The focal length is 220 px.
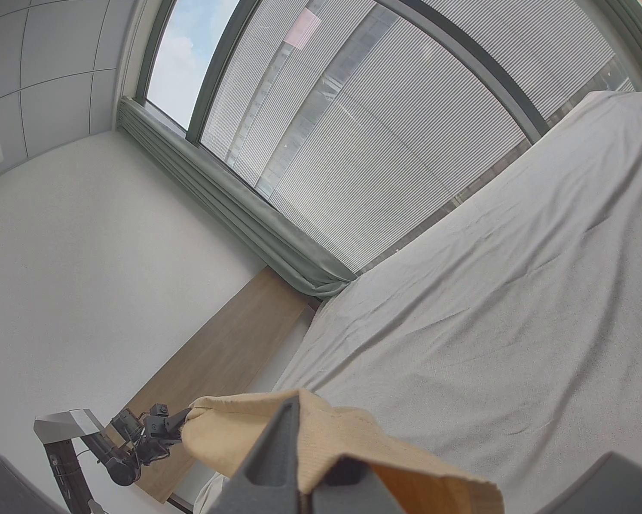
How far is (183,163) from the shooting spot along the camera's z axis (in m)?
1.390

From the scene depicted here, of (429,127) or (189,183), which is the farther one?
(189,183)

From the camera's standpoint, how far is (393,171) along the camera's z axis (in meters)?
1.155

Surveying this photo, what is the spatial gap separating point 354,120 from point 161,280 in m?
1.385

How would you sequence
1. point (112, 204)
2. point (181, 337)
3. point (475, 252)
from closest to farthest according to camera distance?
point (475, 252) < point (181, 337) < point (112, 204)

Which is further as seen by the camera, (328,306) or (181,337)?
(328,306)

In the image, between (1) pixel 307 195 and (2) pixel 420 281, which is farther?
(1) pixel 307 195

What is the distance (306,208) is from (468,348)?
126.0cm

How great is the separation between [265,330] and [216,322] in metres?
0.291

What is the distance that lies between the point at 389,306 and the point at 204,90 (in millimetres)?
1756

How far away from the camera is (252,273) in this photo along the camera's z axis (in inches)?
57.96

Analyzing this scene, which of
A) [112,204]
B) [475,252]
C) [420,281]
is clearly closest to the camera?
[475,252]

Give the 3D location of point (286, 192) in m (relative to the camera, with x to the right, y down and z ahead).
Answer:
(-0.224, -0.433, 1.463)

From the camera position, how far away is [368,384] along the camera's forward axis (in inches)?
20.33

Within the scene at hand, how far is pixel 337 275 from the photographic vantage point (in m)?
1.455

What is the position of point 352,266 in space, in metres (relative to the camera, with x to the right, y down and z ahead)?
(0.215, 0.059, 1.514)

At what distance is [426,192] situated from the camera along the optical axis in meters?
1.130

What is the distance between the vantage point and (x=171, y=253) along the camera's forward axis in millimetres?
1214

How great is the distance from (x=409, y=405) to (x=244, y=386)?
87.7cm

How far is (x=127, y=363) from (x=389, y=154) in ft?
5.457

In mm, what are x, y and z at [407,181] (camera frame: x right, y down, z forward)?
(465, -408, 1148)

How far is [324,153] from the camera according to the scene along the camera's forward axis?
4.109 feet

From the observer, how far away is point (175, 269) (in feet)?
3.830
